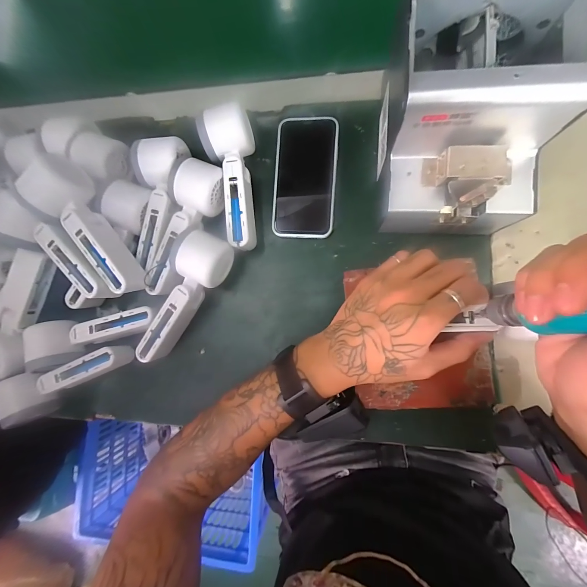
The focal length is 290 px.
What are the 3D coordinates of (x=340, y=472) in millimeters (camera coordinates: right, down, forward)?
(71, 269, 437)

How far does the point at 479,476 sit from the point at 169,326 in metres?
0.492

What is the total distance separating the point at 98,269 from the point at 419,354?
0.330 m

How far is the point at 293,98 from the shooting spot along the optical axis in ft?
1.211

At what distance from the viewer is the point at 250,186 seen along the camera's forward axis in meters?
0.365

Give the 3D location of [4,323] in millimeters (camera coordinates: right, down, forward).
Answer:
(-354, 37, 355)

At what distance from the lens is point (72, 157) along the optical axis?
0.326 m

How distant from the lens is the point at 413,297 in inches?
9.10

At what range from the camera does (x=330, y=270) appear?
0.358m

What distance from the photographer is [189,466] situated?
28.1cm

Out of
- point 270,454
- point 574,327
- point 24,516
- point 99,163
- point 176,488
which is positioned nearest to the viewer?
point 574,327

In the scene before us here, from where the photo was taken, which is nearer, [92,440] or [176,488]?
[176,488]

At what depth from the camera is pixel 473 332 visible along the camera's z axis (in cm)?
25.1

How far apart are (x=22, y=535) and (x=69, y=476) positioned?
590mm

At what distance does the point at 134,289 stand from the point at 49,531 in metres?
1.321

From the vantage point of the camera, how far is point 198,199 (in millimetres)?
335

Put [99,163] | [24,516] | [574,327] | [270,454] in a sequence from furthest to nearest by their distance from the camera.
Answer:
[24,516]
[270,454]
[99,163]
[574,327]

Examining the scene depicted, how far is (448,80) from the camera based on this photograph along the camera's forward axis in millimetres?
202

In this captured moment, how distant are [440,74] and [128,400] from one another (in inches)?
18.83

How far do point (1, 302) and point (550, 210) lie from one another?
0.643 meters

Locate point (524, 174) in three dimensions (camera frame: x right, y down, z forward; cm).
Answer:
(20.1, -10.3, 25.2)

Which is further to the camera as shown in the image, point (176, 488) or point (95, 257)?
point (95, 257)
